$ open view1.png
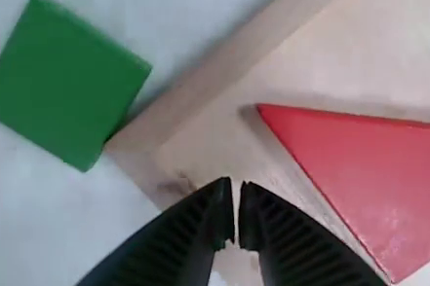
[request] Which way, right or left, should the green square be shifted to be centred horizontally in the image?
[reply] right
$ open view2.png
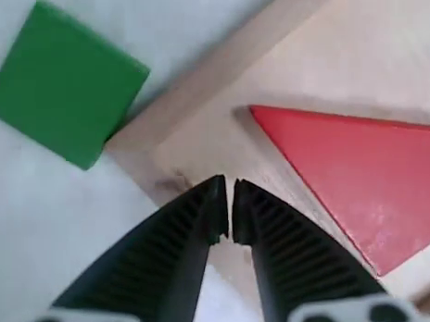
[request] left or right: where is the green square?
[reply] left
